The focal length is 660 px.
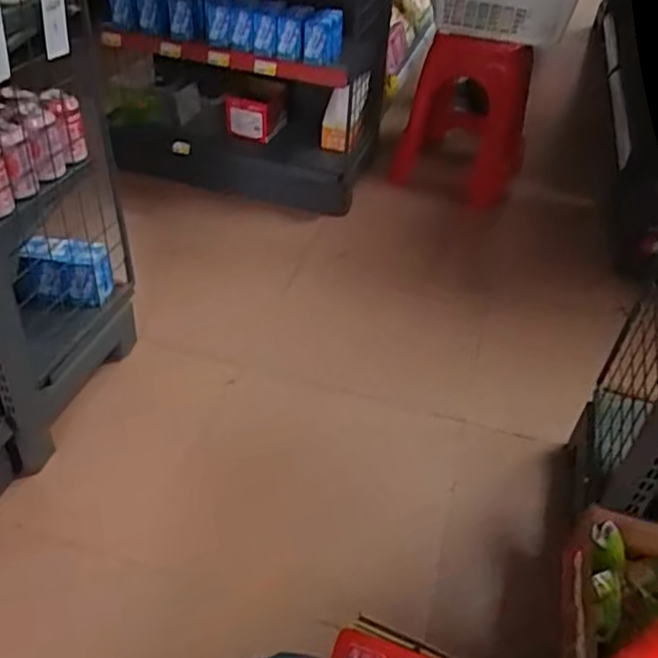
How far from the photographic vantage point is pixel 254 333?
145.4 cm

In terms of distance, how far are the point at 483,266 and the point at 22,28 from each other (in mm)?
1164

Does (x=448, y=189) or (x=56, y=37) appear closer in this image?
(x=56, y=37)

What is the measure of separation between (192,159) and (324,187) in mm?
458

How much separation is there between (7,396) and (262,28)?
3.522 feet

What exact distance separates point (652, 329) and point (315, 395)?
660 mm

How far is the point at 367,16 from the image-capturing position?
1549mm

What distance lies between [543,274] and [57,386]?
4.009ft

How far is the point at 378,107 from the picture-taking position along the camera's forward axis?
200.5 centimetres

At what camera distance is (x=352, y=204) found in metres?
1.784

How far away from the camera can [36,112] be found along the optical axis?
3.315 ft

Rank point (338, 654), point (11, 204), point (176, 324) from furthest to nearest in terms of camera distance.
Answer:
1. point (176, 324)
2. point (11, 204)
3. point (338, 654)

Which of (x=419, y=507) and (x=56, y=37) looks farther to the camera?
(x=419, y=507)

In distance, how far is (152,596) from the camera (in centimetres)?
98.9

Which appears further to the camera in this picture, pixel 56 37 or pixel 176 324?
pixel 176 324

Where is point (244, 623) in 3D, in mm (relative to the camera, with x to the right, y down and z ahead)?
(-126, 438, 980)

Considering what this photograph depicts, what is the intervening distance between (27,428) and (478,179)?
4.337 ft

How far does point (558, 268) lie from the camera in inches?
70.45

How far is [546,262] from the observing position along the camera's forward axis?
70.56 inches

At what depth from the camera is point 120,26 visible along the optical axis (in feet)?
5.702

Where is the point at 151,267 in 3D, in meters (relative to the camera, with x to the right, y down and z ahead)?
(-0.409, -0.142, 1.517)

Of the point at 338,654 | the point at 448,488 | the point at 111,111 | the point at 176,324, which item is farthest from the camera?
the point at 111,111

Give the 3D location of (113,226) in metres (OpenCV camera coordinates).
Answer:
(-0.403, -0.192, 1.236)
